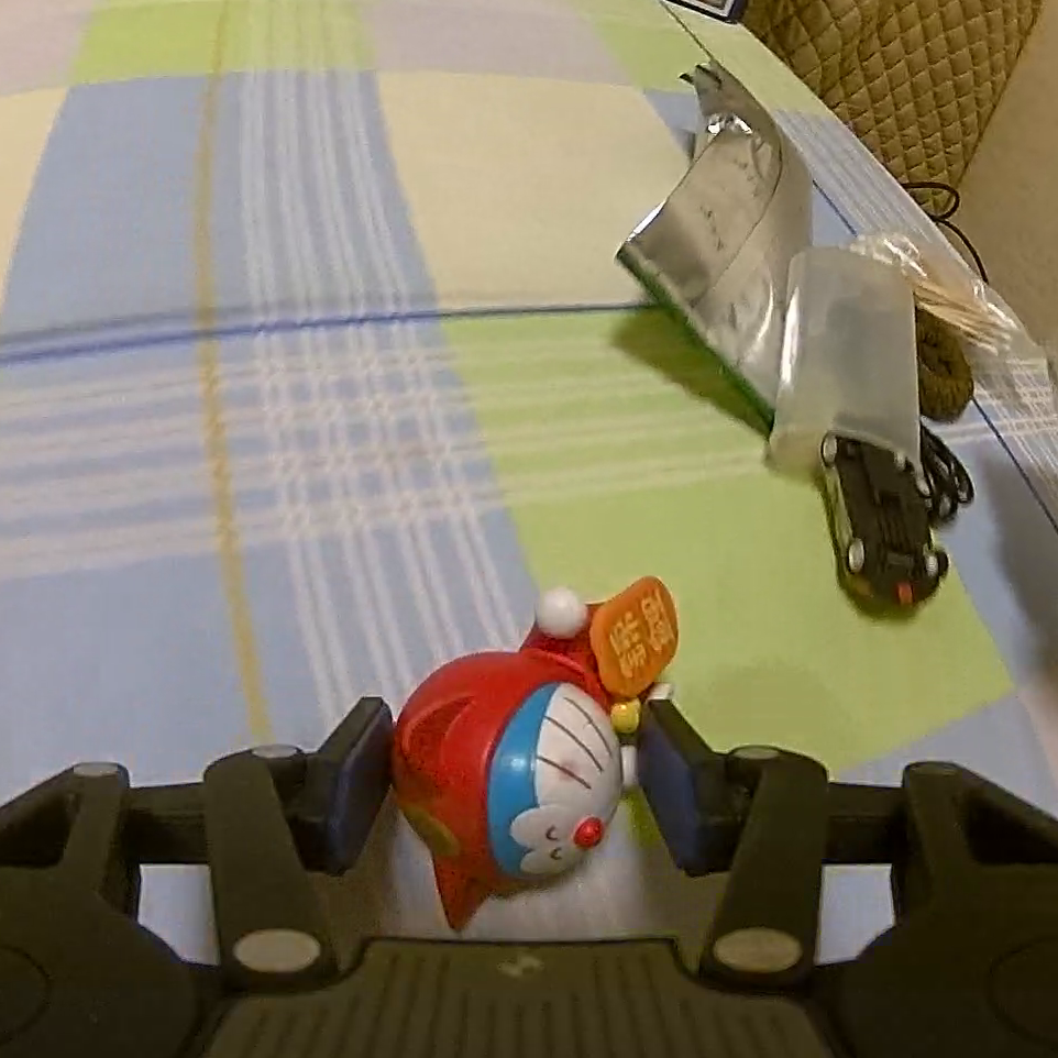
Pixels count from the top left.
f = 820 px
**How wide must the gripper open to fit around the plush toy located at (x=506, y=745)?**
3.7 cm.

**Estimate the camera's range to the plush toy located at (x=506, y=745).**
12.7 cm.

